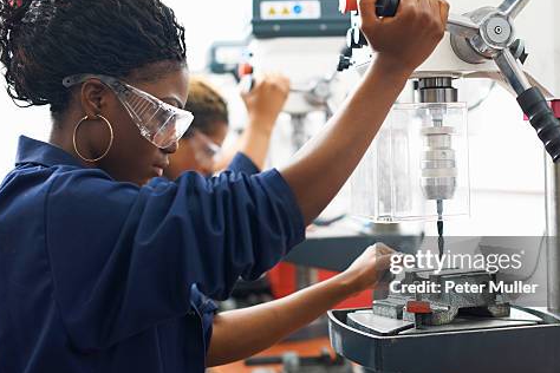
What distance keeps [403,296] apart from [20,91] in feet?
1.89

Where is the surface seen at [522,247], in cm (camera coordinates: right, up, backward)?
(35, -9, -115)

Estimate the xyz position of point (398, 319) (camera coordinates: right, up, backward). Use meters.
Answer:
(0.14, -0.16, -0.97)

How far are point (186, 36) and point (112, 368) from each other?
454 millimetres

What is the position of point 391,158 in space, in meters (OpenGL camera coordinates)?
(0.16, 0.04, -1.18)

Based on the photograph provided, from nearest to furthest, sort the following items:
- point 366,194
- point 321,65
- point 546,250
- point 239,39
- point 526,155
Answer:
point 546,250
point 366,194
point 526,155
point 321,65
point 239,39

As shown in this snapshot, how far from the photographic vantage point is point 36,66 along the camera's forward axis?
3.39ft

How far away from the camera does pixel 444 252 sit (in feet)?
3.40

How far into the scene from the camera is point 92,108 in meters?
1.02

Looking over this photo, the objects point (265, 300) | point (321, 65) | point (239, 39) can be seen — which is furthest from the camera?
point (239, 39)

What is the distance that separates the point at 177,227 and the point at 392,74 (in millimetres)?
274

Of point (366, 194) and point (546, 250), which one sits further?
point (366, 194)

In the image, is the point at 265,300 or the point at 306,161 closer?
the point at 306,161

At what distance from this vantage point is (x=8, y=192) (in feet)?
3.15

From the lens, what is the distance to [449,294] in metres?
0.96

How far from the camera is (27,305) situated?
0.92m

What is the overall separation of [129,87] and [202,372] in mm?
382

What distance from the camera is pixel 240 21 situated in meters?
3.31

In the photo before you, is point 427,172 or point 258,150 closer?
point 427,172

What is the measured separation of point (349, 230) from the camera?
6.93 ft

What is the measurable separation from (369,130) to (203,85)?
1493 mm

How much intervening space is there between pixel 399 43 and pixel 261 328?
26.3 inches

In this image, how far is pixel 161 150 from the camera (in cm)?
105
